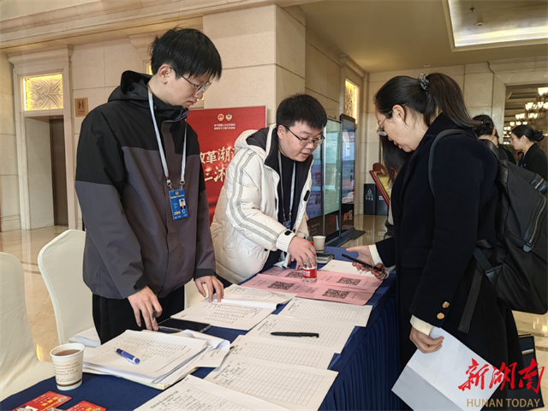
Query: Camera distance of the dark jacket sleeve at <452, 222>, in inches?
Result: Depth: 56.5 inches.
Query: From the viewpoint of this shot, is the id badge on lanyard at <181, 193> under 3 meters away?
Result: yep
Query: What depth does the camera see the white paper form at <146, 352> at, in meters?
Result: That's 1.396 meters.
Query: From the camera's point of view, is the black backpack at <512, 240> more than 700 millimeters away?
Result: yep
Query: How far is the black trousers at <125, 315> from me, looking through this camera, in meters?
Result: Approximately 1.702 meters.
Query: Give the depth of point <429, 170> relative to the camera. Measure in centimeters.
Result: The camera is 147.9 centimeters from point <429, 170>.
